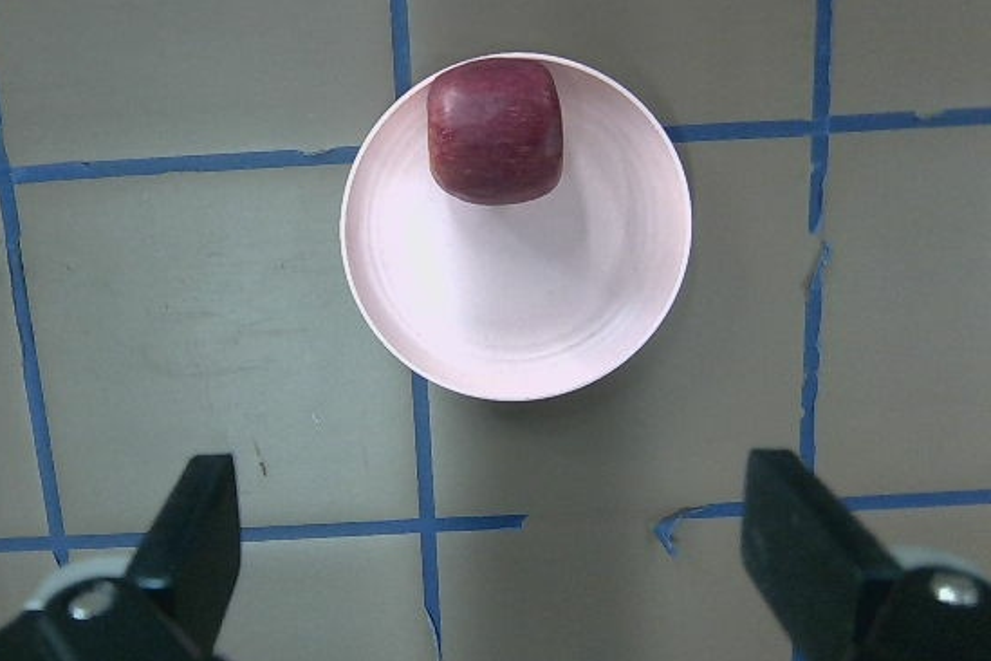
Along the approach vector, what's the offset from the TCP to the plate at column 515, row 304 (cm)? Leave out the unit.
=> 34.1
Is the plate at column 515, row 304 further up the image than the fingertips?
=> yes
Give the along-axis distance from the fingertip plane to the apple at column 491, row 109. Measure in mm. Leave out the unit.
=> 267
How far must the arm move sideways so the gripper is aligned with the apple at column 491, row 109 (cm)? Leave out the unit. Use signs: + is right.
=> 1.3
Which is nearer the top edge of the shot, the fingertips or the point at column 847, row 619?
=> the fingertips
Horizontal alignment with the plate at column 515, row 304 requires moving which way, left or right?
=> right
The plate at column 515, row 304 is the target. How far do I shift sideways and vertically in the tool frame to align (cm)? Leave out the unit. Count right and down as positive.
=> 3.3, 5.3
